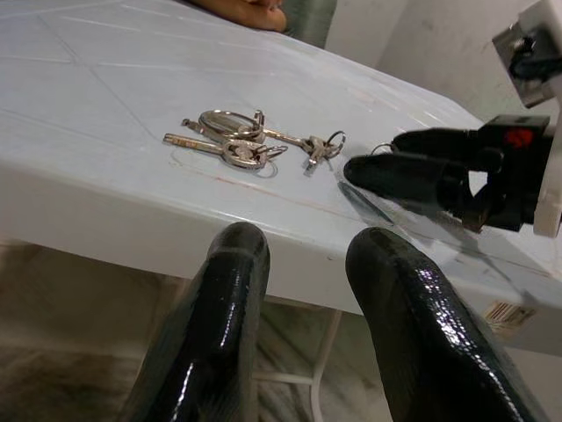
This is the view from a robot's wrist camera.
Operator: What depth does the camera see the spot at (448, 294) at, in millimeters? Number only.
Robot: 67
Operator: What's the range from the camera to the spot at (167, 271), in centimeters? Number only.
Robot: 17.7
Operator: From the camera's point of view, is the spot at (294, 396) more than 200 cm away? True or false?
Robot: false
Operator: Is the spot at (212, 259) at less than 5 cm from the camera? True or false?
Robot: false
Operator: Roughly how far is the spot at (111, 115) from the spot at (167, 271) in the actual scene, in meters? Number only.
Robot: 0.097
